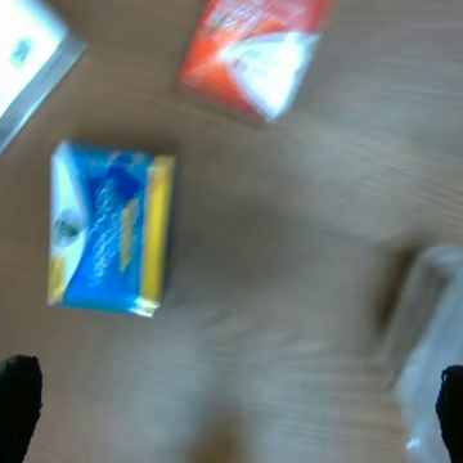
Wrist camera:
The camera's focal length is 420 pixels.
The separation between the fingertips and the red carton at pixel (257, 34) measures 23.1 centimeters.
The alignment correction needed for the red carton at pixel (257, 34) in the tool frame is 1.3 centimeters to the right and 6.9 centimeters up.
